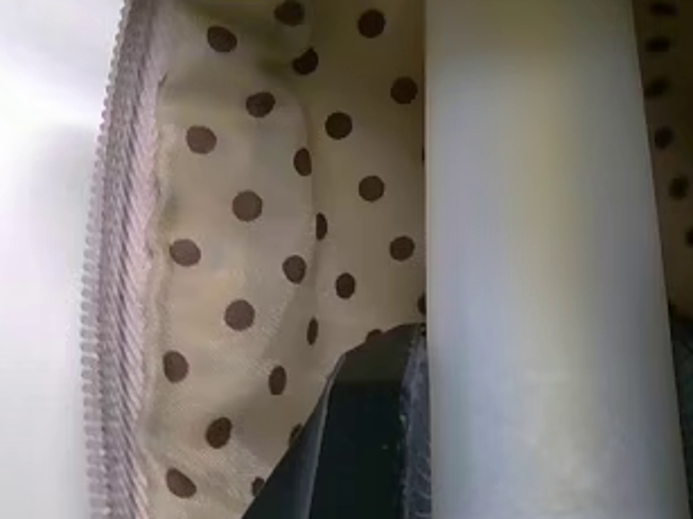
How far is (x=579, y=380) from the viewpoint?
80mm

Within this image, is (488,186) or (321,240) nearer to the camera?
(488,186)

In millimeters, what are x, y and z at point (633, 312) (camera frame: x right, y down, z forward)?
(27, 5, 83)

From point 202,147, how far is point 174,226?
10 millimetres

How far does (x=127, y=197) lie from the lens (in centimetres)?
11.2

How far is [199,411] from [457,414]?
0.132 feet

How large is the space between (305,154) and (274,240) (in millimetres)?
11

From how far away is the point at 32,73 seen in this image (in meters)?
0.140

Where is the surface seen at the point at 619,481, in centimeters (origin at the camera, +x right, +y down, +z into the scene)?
(2.4, 2.0, 7.6)

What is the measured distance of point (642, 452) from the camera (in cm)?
7.7

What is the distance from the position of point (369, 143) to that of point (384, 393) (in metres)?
0.043

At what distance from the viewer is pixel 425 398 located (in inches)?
3.30

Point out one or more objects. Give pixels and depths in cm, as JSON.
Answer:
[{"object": "highlighter", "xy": [545, 350], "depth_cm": 8.2}]

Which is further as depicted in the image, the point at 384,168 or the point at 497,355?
the point at 384,168

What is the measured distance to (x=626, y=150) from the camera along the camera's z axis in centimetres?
8.9

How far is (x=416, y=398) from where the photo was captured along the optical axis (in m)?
0.082

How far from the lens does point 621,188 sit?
0.087 metres
